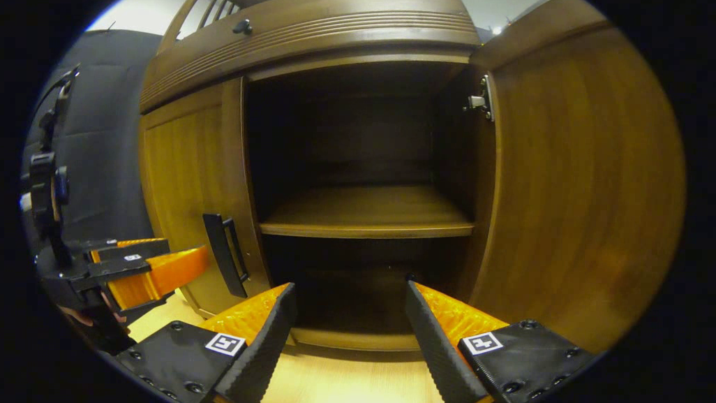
Between the spot at x=480, y=283 and the spot at x=456, y=80, what's closest to the camera? Answer: The spot at x=480, y=283
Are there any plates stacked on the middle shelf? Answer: No, there are no plates on the middle shelf.
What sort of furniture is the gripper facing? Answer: It is facing a brown wooden cabinet with doors and a shelf inside.
Camera distance of the handle seen at x=223, y=255? Answer: Approximately 25.2 centimetres
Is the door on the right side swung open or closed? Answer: The door on the right is swung open.
